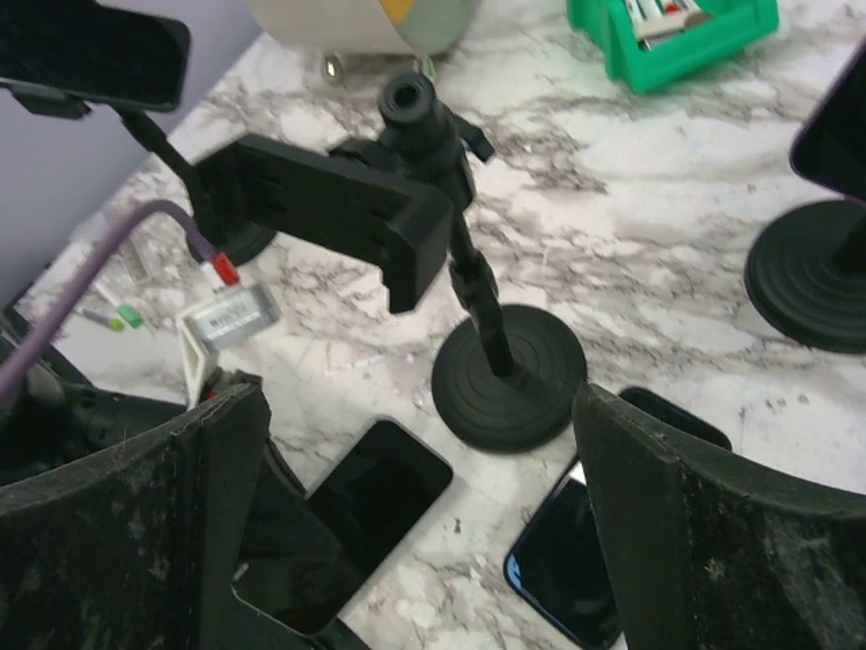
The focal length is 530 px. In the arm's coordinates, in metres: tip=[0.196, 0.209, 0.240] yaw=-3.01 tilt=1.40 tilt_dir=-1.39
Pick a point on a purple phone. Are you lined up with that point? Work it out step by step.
Purple phone: pixel (828, 152)
Where the gripper would land if it went straight down: (531, 525)
Offset right in the picture ~ 0.152 m
Offset up in the picture ~ 0.103 m
Picture right, in the arm's axes = (cos(yaw), sin(yaw)) = (cos(-3.01), sin(-3.01)) = (-0.991, -0.131)
Picture up, in the arm's axes = (-sin(yaw), cos(yaw)) = (0.131, -0.991)
Move = offset right * picture right + offset up * picture up = 0.152 * (-0.991, -0.131) + 0.103 * (0.131, -0.991) = (-0.137, -0.122) m
New position = tip + move = (0.196, 0.209) + (-0.137, -0.122) = (0.059, 0.087) m
Length of the move = sqrt((-0.137)**2 + (-0.122)**2) = 0.183 m
Lined up (within 0.02 m)? 0.183 >= 0.02, so no
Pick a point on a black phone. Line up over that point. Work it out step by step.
Black phone: pixel (380, 488)
Where the gripper would land if it went straight down: (531, 525)
Offset right in the picture ~ -0.090 m
Offset up in the picture ~ 0.024 m
Picture right, in the arm's axes = (cos(yaw), sin(yaw)) = (cos(-3.01), sin(-3.01)) = (-0.991, -0.131)
Picture up, in the arm's axes = (-sin(yaw), cos(yaw)) = (0.131, -0.991)
Move = offset right * picture right + offset up * picture up = -0.090 * (-0.991, -0.131) + 0.024 * (0.131, -0.991) = (0.092, -0.012) m
New position = tip + move = (0.196, 0.209) + (0.092, -0.012) = (0.288, 0.197) m
Length of the move = sqrt(0.092**2 + (-0.012)**2) = 0.093 m
Lined up before moving (within 0.02 m)? 0.093 >= 0.02, so no
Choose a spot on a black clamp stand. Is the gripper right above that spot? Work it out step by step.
Black clamp stand: pixel (807, 260)
Where the gripper would land if it went straight down: (531, 525)
Offset right in the picture ~ 0.197 m
Offset up in the picture ~ 0.149 m
Picture right, in the arm's axes = (cos(yaw), sin(yaw)) = (cos(-3.01), sin(-3.01)) = (-0.991, -0.131)
Picture up, in the arm's axes = (-sin(yaw), cos(yaw)) = (0.131, -0.991)
Move = offset right * picture right + offset up * picture up = 0.197 * (-0.991, -0.131) + 0.149 * (0.131, -0.991) = (-0.176, -0.173) m
New position = tip + move = (0.196, 0.209) + (-0.176, -0.173) = (0.020, 0.036) m
Length of the move = sqrt((-0.176)**2 + (-0.173)**2) = 0.247 m
Lined up (within 0.02 m)? 0.247 >= 0.02, so no
